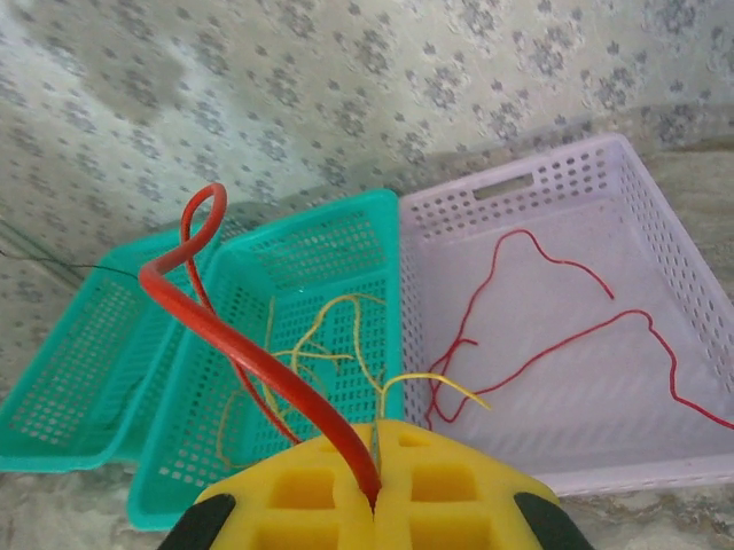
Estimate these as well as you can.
how far is the spot at pixel (x=382, y=327) from the spot at pixel (x=109, y=246) in real life
(1) 57.2 centimeters (2) 122.3 centimeters
Answer: 1
Camera distance of the spot at pixel (x=556, y=169)?
(1) 95.7 centimeters (2) 368.2 centimeters (3) 187.7 centimeters (4) 48.8 centimeters
Answer: 4
How far back from the lens is the spot at pixel (x=382, y=327)?
(1) 270.1 centimeters (2) 156.7 centimeters (3) 52.7 centimeters (4) 90.9 centimeters
Answer: 3
Tell me how far it is between the spot at pixel (x=366, y=42) and the spot at pixel (x=556, y=169).
(1) 60.7 centimeters (2) 15.7 centimeters (3) 38.7 centimeters (4) 24.7 centimeters
Answer: 4
depth of the spot at pixel (x=366, y=42)
(1) 47.4 centimeters (2) 28.8 centimeters
Answer: 1
What distance is the spot at pixel (x=348, y=25) from the camera at?
(1) 67.0 centimeters (2) 97.0 centimeters (3) 140.2 centimeters (4) 46.3 centimeters
Answer: 4
